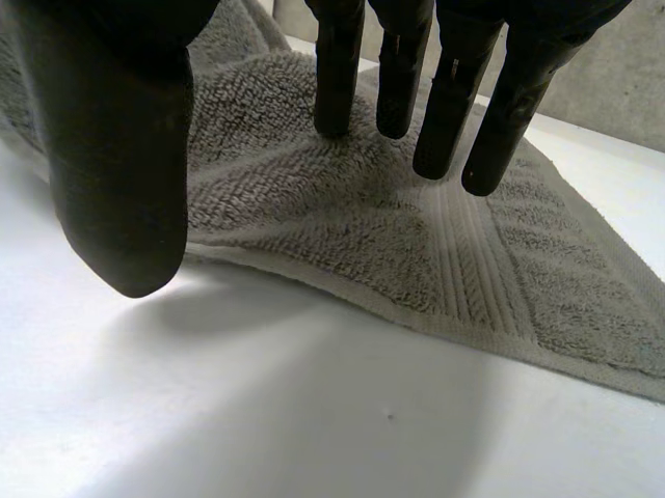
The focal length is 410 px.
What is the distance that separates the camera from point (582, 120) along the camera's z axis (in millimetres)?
576

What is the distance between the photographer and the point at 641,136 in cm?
53.9

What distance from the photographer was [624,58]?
0.527 m

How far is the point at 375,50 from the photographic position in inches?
29.68

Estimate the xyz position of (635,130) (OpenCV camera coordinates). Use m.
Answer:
(0.409, -0.154, 0.541)

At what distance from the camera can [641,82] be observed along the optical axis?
1.716 feet

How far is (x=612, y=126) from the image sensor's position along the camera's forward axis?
21.87 inches

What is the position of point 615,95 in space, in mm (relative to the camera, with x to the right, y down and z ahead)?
(385, -201, 544)

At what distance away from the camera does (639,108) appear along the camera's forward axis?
532 millimetres

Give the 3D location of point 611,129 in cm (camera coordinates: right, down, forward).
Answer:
(38.8, -16.0, 55.7)

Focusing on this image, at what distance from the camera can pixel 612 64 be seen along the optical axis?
536 mm

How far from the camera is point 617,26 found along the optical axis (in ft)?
1.712
